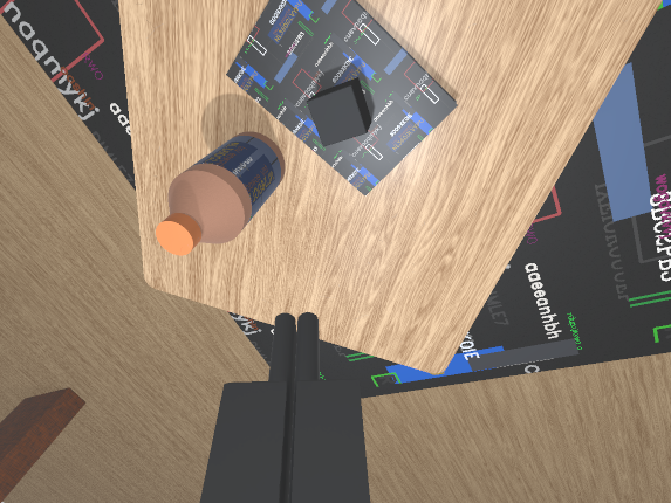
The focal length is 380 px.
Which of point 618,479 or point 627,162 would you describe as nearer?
point 627,162

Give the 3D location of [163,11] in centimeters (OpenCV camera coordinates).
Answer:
(-16.2, -22.6, 35.1)

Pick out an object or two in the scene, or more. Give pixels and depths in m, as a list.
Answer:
- book (329, 53): 0.329 m
- bottle (220, 193): 0.303 m
- block (340, 112): 0.316 m

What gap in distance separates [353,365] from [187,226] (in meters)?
0.369

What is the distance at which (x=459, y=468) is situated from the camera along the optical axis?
5.851ft

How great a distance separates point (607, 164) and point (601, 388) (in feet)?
4.398

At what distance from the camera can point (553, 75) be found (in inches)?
12.65

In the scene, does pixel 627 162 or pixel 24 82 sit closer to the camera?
pixel 627 162

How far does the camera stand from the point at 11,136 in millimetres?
1265

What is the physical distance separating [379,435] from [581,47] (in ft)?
5.822

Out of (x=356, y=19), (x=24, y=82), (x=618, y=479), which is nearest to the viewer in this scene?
(x=356, y=19)

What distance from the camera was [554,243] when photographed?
40.5 centimetres

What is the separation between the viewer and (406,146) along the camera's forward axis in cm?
36.1

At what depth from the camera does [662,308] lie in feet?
1.382

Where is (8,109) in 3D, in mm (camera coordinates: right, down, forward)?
(-1058, -461, 1210)

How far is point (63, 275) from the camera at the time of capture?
159.8 cm

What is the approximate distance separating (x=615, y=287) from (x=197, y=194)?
17.17 inches

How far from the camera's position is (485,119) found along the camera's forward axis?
350mm
